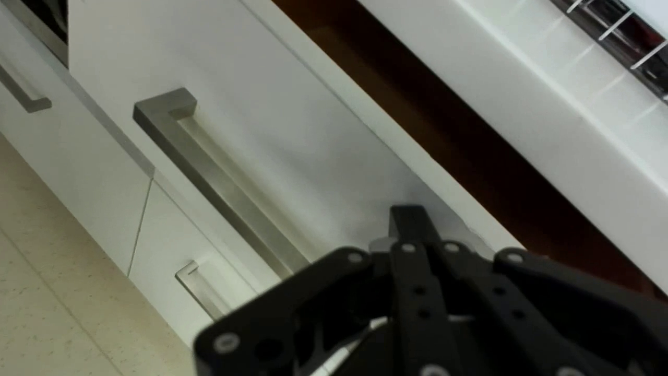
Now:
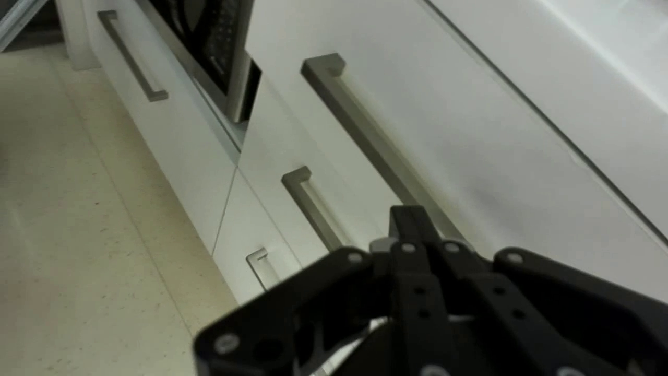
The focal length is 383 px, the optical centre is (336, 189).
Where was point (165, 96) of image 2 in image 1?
[47, 105]
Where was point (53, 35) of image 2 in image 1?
out of view
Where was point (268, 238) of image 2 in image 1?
[197, 249]
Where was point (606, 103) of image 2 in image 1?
[533, 103]
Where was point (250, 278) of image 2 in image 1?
[182, 296]
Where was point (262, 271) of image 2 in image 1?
[196, 286]
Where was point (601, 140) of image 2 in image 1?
[531, 134]
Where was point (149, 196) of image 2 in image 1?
[37, 221]
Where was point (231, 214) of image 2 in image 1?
[149, 229]
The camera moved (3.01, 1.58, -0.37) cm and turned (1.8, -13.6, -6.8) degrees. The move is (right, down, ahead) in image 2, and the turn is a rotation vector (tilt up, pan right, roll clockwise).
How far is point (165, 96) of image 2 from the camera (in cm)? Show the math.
Match in image 1: (47, 105)
Lens distortion: small
Without the rotation = (47, 105) rotated by (-1.8, 13.6, 6.8) degrees = (180, 103)
Shift in x = 180 - 165 = 15 px
Pixels from centre = 180 - 336 = -156 px
Depth = (focal length * move right - pixels from centre * move ahead) / shift = (383 * 3.01 - (-156) * (-0.37)) / 15 = (1152.83 - 57.72) / 15 = 1095.11 / 15 = 73.0 cm
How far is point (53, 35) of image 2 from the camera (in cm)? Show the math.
Match in image 1: out of view, so can't triangulate
Estimated depth ≈ 113.1 cm
